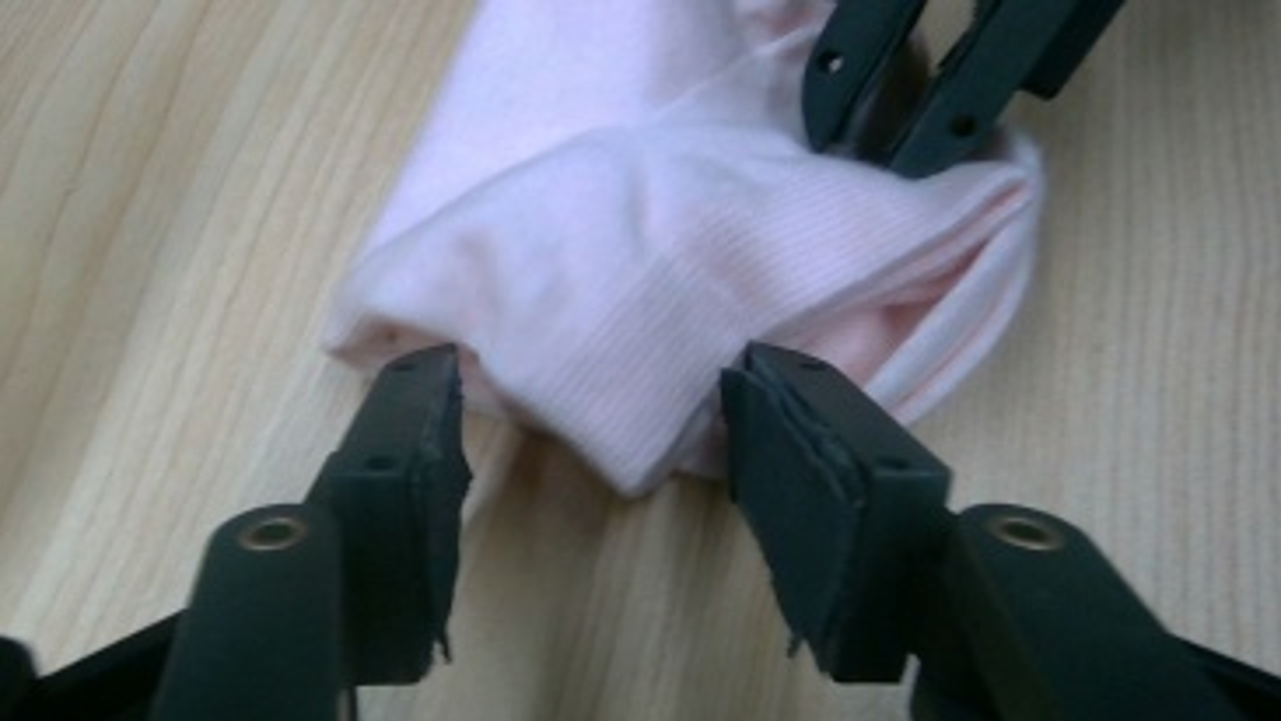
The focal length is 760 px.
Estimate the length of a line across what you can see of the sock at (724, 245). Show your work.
Real span ≈ 8.2 cm
Edges: (435, 109), (973, 363)
Apparent span = sqrt((973 - 435)^2 + (363 - 109)^2) = 595 px
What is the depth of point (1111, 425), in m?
0.106
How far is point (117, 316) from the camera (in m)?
0.136
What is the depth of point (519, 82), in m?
0.106
